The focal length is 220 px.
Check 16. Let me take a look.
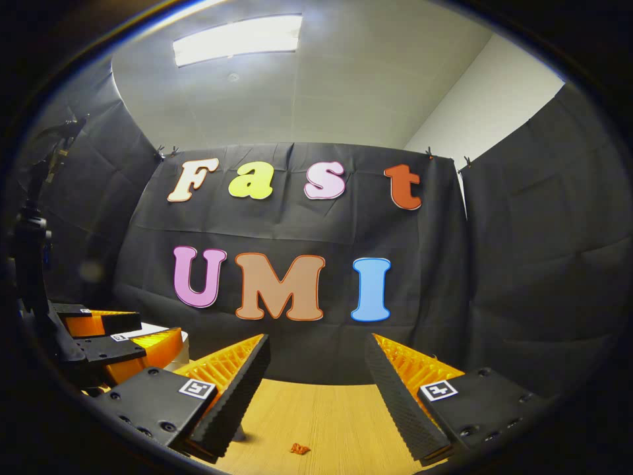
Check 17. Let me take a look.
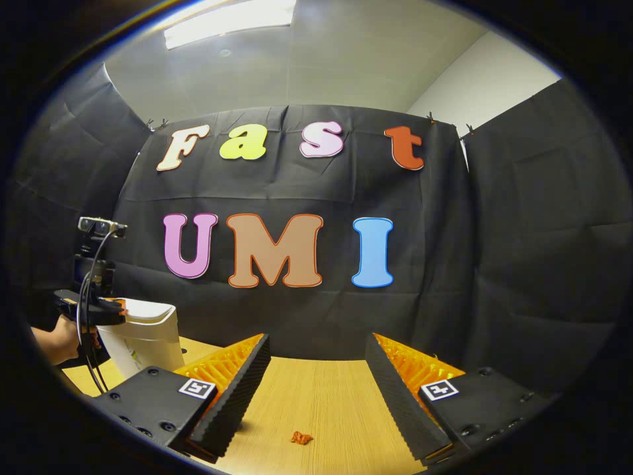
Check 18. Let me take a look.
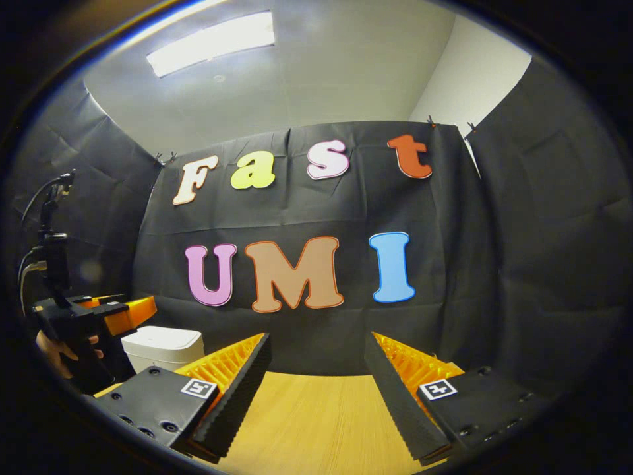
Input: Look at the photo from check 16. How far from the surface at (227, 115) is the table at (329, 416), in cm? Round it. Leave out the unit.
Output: 301
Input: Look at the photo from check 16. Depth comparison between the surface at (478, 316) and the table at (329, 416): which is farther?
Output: surface at (478, 316)
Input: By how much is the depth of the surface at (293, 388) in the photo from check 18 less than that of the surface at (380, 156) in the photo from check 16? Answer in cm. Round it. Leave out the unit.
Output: 48
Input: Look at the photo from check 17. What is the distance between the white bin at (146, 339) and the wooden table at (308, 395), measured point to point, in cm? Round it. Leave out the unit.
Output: 47
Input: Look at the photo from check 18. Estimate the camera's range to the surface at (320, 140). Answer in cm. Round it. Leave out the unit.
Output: 97
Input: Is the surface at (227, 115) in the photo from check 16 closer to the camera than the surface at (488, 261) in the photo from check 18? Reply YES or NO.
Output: NO
